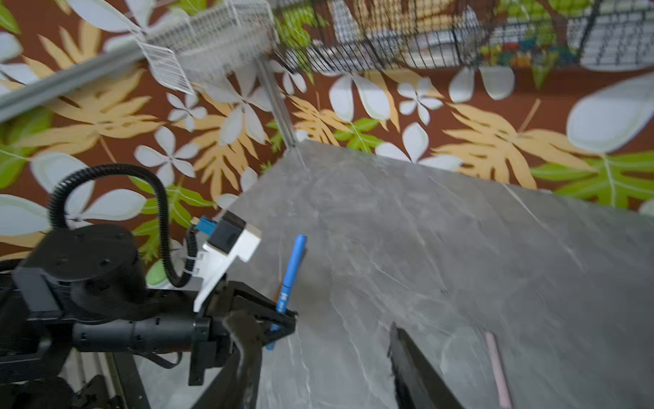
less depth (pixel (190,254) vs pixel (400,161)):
Pixel (190,254)
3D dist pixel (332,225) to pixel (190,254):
350 millimeters
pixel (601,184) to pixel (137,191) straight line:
965 millimeters
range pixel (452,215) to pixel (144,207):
743 millimeters
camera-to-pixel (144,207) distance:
632 millimeters
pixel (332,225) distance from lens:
571 millimeters
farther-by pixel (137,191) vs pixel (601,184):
190 millimeters
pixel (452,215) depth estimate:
500 millimeters
